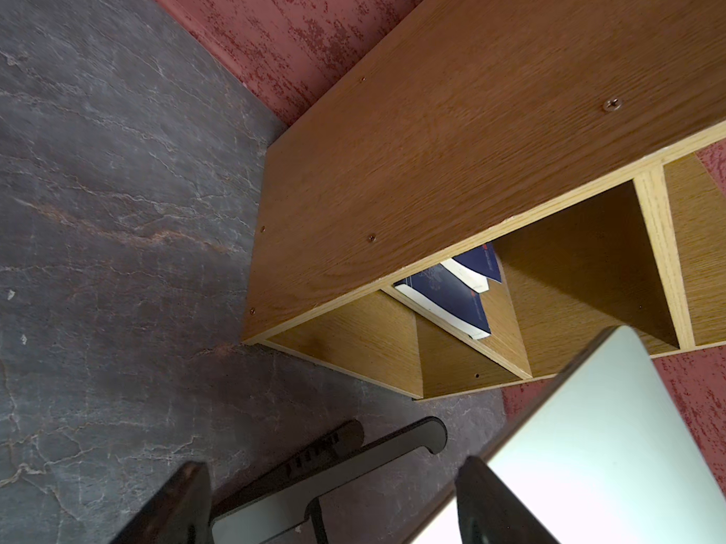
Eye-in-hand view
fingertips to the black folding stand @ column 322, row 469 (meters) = 0.213
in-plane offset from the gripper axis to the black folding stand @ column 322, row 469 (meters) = 0.008 left / 0.172 down
